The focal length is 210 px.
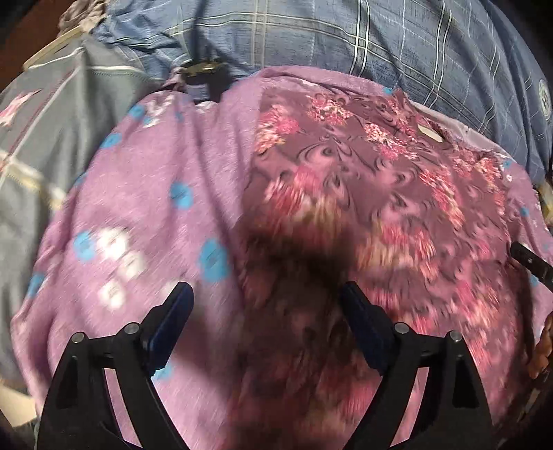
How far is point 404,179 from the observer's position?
143 millimetres

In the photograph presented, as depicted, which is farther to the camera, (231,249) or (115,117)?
(115,117)

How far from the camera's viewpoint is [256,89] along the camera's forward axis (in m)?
0.19

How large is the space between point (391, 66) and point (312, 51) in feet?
0.37

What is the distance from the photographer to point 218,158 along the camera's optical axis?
157 millimetres

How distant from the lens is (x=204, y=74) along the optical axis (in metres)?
0.22

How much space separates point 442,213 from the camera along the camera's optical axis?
0.413 feet

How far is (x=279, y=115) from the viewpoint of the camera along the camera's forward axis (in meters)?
0.18

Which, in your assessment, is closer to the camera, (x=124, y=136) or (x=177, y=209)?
(x=177, y=209)

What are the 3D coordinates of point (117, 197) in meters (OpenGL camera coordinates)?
(-0.118, 0.023, -0.139)

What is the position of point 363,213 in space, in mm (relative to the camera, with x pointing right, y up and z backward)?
(63, 8, -128)

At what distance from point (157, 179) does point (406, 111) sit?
0.30 metres

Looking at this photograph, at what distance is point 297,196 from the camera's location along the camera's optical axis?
132mm

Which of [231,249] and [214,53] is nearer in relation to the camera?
[231,249]

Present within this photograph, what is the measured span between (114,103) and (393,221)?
12.41 inches

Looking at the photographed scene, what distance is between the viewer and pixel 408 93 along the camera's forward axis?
0.699ft

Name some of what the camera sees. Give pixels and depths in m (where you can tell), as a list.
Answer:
- lilac blanket [145, 194]: 0.145 m
- blue plaid bedding [346, 38]

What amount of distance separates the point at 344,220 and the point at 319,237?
2.1cm
